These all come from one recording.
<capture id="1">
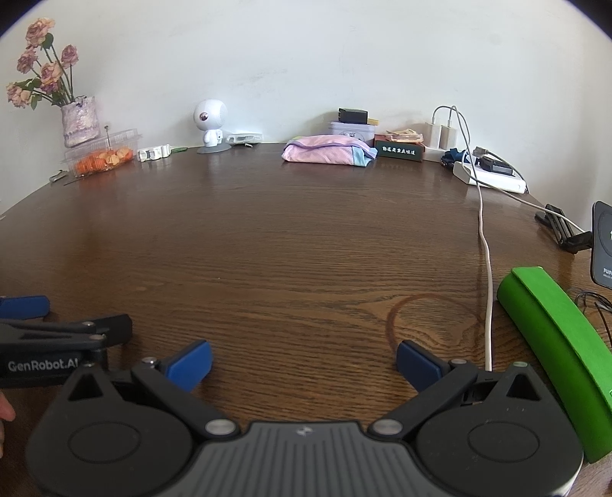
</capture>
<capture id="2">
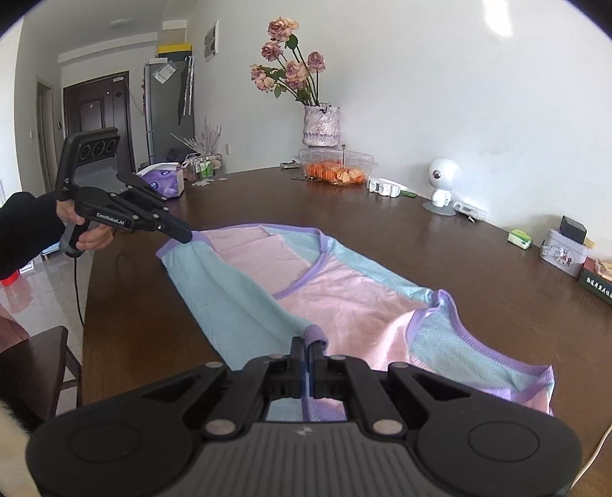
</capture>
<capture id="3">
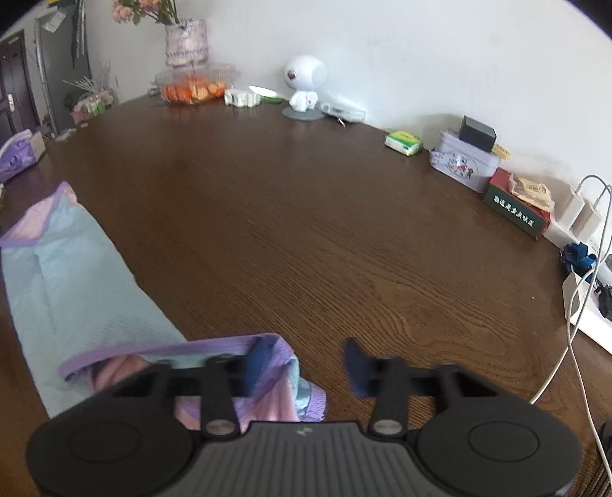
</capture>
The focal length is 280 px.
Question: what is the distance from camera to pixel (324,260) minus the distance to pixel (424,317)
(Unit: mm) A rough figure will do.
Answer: 35

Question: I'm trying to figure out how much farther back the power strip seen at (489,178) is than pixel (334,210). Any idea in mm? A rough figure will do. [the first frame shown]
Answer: 106

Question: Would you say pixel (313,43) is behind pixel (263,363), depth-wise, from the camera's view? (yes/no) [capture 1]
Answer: Yes.

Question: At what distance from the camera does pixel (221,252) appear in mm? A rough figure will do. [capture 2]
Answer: 409

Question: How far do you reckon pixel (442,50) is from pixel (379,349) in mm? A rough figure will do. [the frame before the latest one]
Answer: 766

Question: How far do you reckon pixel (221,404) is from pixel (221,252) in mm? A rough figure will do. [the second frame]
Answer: 366

